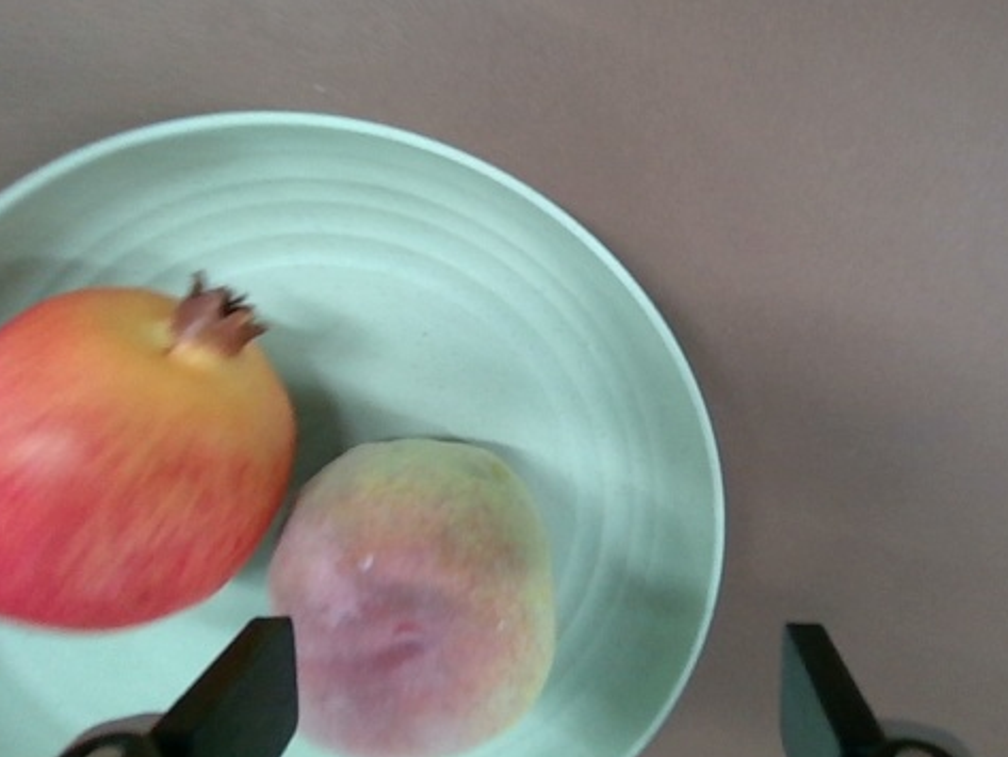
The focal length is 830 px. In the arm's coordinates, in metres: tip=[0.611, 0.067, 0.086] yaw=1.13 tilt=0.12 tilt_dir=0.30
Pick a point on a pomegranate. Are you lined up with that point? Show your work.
Pomegranate: pixel (101, 457)
Going straight down, the gripper lands at: (540, 545)
Error right in the picture ≈ -0.086 m
Error up in the picture ≈ 0.038 m
Picture right, in the arm's axes = (cos(yaw), sin(yaw)) = (cos(1.13), sin(1.13)) = (0.427, 0.904)
Picture up, in the arm's axes = (-sin(yaw), cos(yaw)) = (-0.904, 0.427)
Move = error right * picture right + error up * picture up = -0.086 * (0.427, 0.904) + 0.038 * (-0.904, 0.427) = (-0.071, -0.062) m
New position = tip + move = (0.611, 0.067) + (-0.071, -0.062) = (0.540, 0.005) m
Length of the move = sqrt((-0.071)^2 + (-0.062)^2) = 0.094 m
Lined up (within 0.02 m)? 0.094 >= 0.02, so no
